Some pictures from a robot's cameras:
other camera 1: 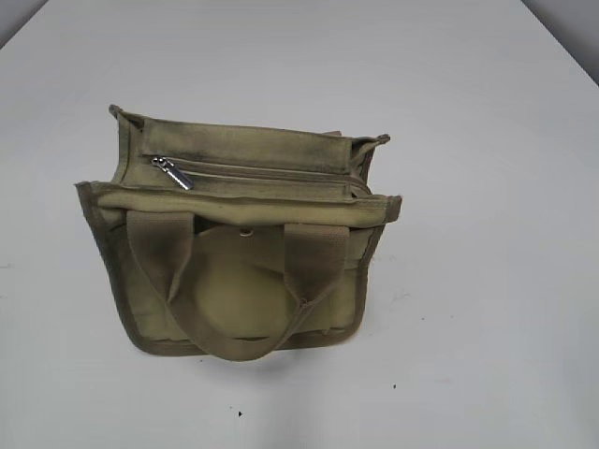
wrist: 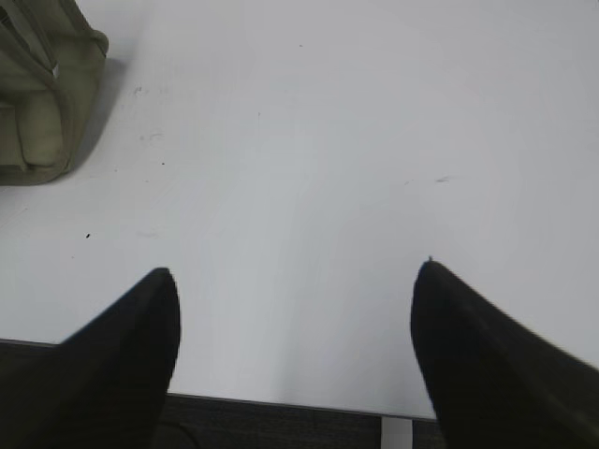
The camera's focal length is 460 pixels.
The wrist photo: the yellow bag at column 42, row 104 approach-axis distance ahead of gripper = 0.268 m
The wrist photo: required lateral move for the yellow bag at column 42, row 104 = left
